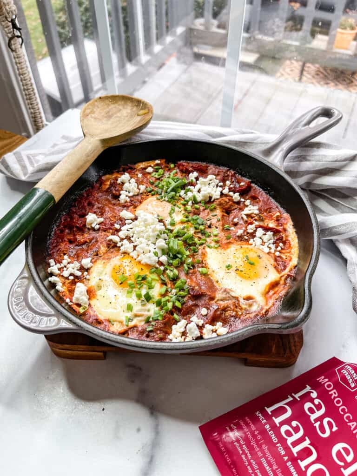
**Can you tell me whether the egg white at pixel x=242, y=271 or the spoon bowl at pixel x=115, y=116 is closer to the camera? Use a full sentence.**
Weighing the egg white at pixel x=242, y=271 against the spoon bowl at pixel x=115, y=116 for camera distance, the nearer is the egg white.

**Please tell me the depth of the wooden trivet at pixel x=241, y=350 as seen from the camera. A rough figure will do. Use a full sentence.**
The distance from the camera to the wooden trivet at pixel x=241, y=350 is 0.54 meters.

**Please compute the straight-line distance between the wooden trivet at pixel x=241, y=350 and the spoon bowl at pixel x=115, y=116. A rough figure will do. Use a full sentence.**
The Euclidean distance from the wooden trivet at pixel x=241, y=350 to the spoon bowl at pixel x=115, y=116 measures 0.30 meters.

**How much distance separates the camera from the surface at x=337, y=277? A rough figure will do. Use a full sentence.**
In camera coordinates, the surface at x=337, y=277 has a depth of 0.62 meters.

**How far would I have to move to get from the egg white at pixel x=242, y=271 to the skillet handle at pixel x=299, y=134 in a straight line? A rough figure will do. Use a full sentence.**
Between the egg white at pixel x=242, y=271 and the skillet handle at pixel x=299, y=134, the distance is 0.16 meters.

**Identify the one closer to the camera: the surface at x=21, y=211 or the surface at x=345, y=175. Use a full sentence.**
In this photo, of the surface at x=21, y=211 and the surface at x=345, y=175, the one closer to the camera is the surface at x=21, y=211.

